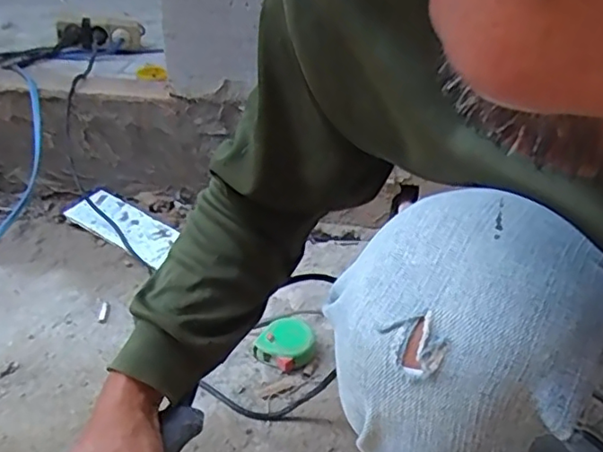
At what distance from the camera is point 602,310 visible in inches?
9.10

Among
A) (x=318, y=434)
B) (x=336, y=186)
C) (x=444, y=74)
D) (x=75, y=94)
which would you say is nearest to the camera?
(x=444, y=74)

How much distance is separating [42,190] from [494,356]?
0.950m

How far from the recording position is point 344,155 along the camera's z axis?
374mm

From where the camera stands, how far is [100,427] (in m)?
0.437

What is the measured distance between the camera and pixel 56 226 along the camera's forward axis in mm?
970

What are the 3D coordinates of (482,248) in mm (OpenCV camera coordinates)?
(69, 9, 228)

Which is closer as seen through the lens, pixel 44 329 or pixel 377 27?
pixel 377 27

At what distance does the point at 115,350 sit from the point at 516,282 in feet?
2.059

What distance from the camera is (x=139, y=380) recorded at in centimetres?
44.0

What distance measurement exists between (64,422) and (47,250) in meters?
0.337

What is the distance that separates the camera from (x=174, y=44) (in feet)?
2.788

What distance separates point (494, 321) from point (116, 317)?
25.90 inches

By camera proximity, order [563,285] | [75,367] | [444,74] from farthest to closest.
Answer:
[75,367], [444,74], [563,285]

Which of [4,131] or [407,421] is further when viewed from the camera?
[4,131]

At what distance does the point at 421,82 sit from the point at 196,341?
279mm

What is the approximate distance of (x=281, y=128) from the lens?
392 mm

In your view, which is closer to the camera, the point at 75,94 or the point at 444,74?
the point at 444,74

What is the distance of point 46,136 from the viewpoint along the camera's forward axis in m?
0.952

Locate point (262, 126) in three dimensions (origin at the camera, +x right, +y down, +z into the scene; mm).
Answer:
(-26, -67, 395)

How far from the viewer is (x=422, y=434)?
23.1 centimetres

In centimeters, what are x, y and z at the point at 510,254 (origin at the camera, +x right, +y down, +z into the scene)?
(7.9, 1.1, 22.4)

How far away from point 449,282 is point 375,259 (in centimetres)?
3.6
